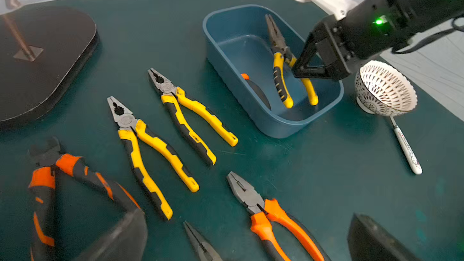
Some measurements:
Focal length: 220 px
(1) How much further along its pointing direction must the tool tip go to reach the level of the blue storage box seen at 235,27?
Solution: 0.392 metres.
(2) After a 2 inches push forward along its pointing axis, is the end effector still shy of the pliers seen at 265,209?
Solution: Yes.
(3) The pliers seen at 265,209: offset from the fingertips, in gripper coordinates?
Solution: Right 0.021 metres / down 0.138 metres / forward 0.119 metres.
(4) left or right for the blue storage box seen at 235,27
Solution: Left.
